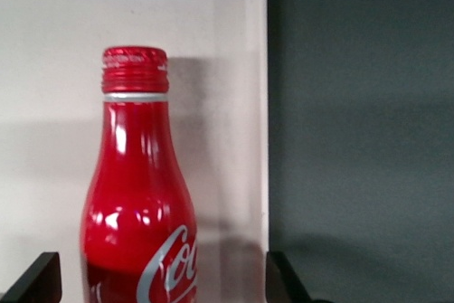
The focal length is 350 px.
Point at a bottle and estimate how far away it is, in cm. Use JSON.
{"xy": [137, 223], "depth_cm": 13.7}
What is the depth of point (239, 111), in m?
0.176
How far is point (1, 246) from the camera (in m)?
0.212
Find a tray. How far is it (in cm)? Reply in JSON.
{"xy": [1, 30], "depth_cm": 19.5}
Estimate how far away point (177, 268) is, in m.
0.145
